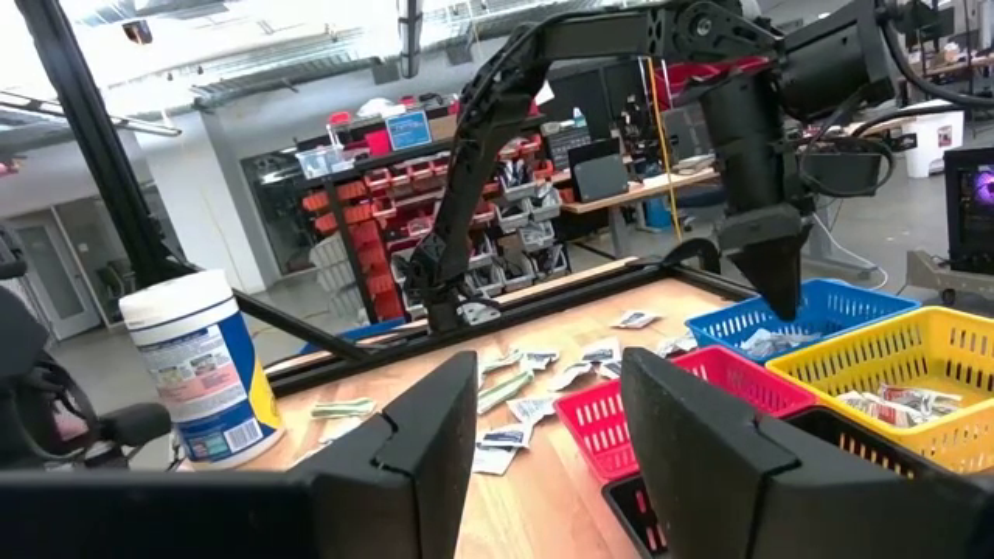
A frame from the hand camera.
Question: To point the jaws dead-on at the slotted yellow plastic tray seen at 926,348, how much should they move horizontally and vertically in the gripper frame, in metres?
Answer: right: 0.324 meters; down: 0.130 meters

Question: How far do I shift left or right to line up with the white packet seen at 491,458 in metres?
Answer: left: 0.018 meters

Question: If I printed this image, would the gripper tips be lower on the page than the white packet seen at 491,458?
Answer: no

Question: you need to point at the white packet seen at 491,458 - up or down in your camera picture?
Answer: down

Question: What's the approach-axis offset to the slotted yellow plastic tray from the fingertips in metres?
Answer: 0.252 meters

